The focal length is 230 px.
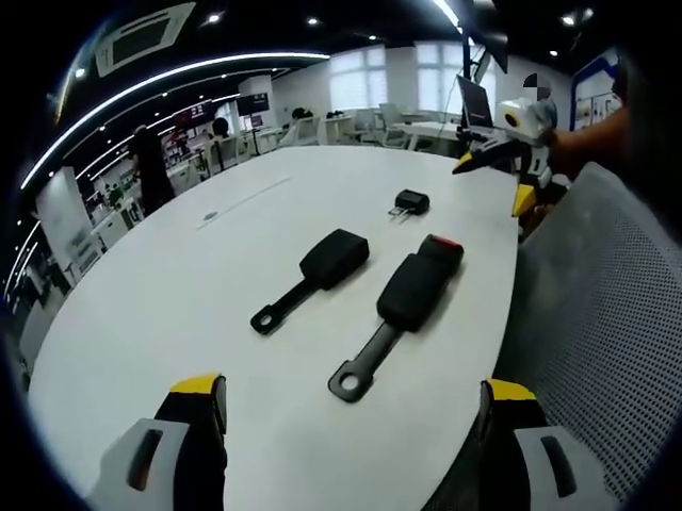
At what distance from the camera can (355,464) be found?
116 mm

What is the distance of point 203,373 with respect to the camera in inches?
6.79

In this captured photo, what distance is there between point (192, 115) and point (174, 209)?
14.119ft

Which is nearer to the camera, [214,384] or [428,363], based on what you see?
[214,384]

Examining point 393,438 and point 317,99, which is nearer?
point 393,438

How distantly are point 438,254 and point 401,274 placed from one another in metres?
0.055

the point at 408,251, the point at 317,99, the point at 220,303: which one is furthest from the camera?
the point at 317,99

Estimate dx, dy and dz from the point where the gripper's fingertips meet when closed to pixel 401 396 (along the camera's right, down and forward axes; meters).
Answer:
(0.036, 0.039, 0.038)

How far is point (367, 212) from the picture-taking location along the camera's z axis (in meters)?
0.364

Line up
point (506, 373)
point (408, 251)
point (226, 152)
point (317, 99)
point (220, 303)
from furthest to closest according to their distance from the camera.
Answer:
point (317, 99) > point (226, 152) > point (408, 251) > point (220, 303) > point (506, 373)

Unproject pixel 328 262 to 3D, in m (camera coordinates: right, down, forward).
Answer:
(-0.023, -0.009, 0.241)

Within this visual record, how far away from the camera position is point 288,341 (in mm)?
199

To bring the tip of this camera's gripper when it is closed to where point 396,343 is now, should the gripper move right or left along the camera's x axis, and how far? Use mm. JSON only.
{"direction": "right", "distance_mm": 38}

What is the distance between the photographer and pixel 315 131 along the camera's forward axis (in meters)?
2.604

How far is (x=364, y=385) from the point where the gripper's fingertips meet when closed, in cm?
5.5

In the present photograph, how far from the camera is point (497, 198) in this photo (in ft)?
1.299

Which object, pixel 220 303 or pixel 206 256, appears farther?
pixel 206 256

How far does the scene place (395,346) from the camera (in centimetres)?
18.7

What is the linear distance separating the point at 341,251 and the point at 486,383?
19.5 cm

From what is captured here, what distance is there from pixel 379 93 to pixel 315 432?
4601mm

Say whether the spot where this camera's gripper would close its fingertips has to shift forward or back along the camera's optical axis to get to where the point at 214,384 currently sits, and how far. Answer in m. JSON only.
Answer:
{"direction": "back", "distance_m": 0.031}

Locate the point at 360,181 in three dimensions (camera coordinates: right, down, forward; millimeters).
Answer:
(23, -199, 476)

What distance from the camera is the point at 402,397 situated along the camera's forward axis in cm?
15.3

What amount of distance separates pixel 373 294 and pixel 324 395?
0.376ft

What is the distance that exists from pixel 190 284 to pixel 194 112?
4792 mm

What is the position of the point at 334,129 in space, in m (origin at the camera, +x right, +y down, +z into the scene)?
(-0.247, -2.154, 2.956)

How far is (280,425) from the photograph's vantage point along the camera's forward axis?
141mm
